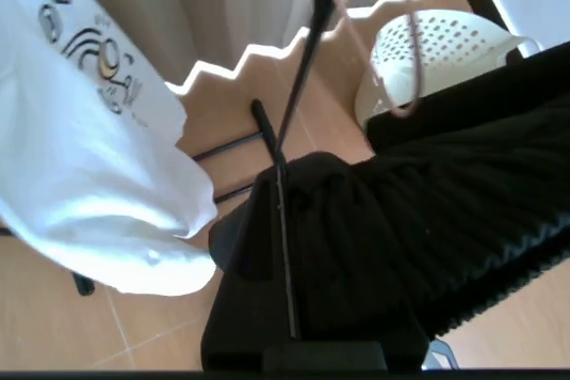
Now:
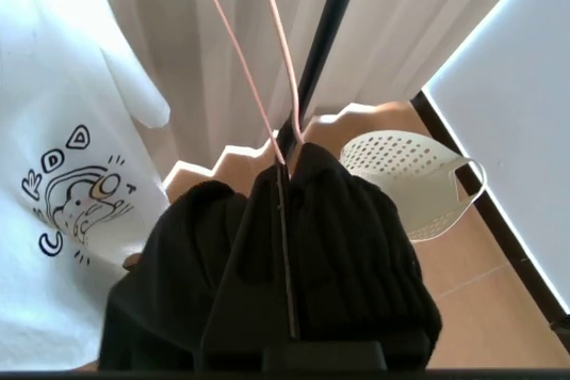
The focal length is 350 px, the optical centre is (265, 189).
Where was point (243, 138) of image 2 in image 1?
[267, 33]
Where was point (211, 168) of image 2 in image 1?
[233, 68]
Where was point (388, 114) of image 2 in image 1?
[429, 0]
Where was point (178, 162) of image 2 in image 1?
[197, 62]
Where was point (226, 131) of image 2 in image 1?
[247, 24]
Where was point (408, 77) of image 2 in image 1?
out of view
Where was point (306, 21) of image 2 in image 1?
out of view
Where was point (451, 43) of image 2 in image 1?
out of view
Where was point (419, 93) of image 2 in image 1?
out of view
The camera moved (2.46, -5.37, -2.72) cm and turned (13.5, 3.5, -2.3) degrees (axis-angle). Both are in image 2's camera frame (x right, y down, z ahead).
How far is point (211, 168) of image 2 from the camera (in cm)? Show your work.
Match in image 1: (233, 68)
Lens distortion: small
Without the rotation = (233, 68) rotated by (-13.5, -3.5, 2.3) degrees = (216, 153)
Parallax in y = 153 − 168 = -15 px
Pixels from centre = 153 − 189 = -36 px
Depth = (focal length × move down − pixels from centre × move ahead) / parallax = (350 × (-5.37) − (-36) × (-2.72)) / (-15) = (-1879.5 − 97.92) / (-15) = -1977.42 / (-15) = 131.8 cm
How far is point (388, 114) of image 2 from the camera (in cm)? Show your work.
Match in image 1: (429, 0)
Lens distortion: small
Without the rotation = (429, 0) rotated by (-13.5, -3.5, 2.3) degrees = (396, 105)
Parallax in y = 105 − 114 = -9 px, too small to triangulate
Estimated depth ≈ 155.2 cm
